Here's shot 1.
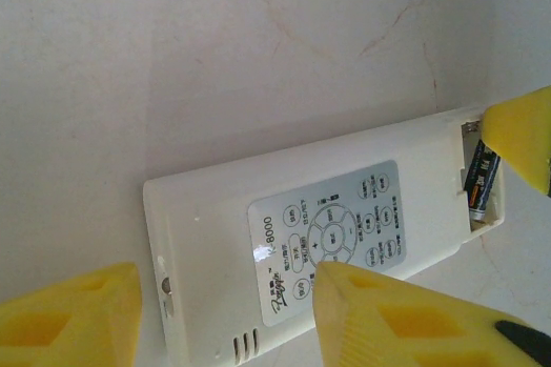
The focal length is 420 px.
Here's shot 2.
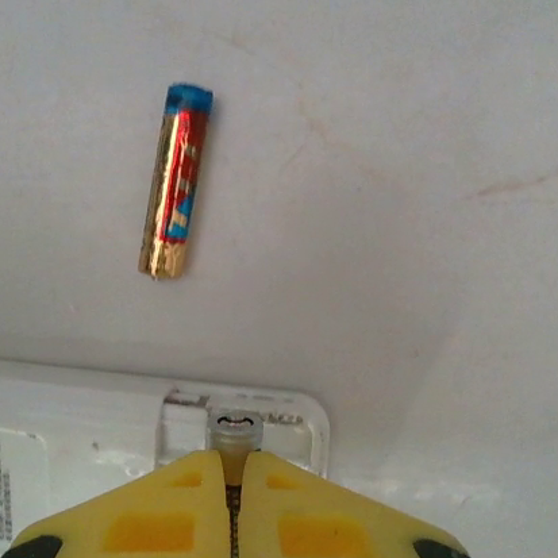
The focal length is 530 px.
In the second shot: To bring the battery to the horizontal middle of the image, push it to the right.
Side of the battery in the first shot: right.
